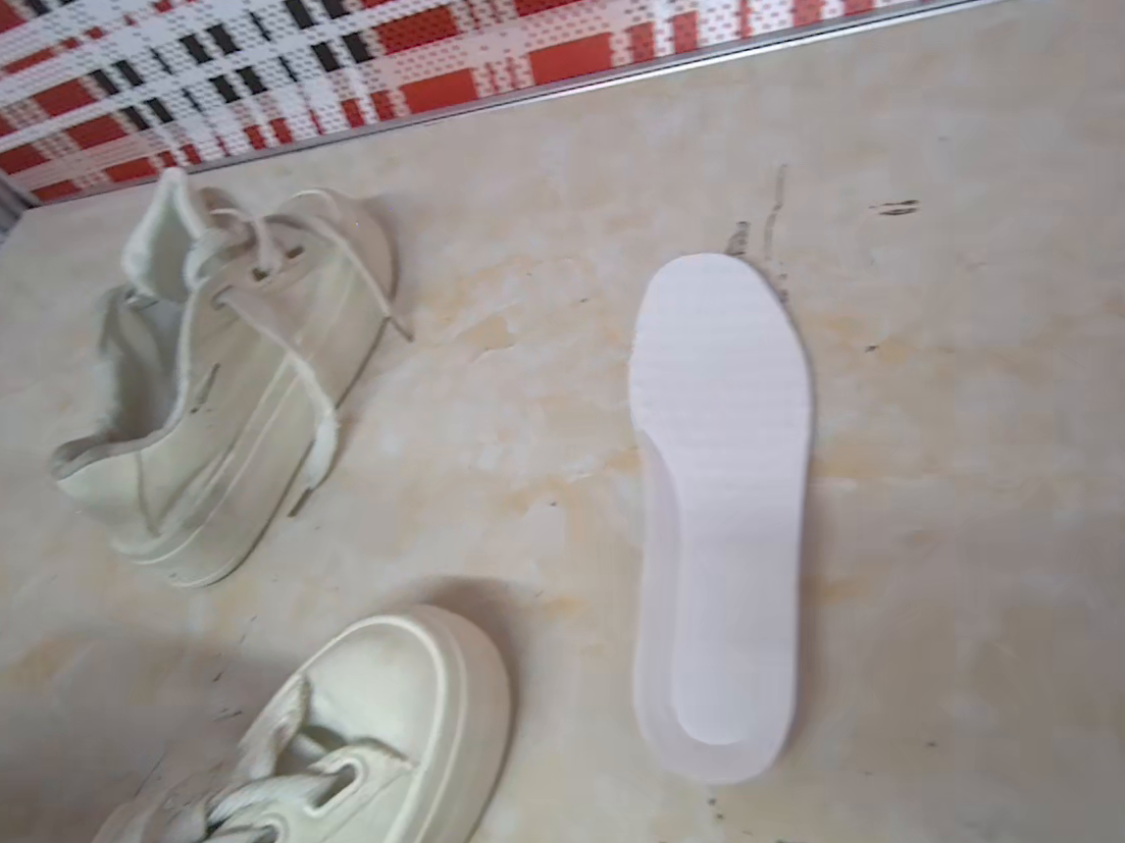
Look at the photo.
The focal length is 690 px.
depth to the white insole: 324mm.
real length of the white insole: 237mm.
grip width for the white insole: 66mm.
